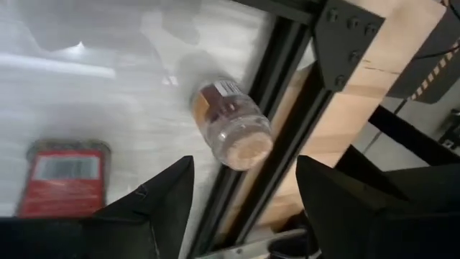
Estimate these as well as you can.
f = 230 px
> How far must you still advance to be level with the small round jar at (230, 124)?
about 3.0 cm
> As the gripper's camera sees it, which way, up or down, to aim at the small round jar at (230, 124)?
up
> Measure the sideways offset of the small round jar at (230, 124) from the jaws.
1.0 cm left
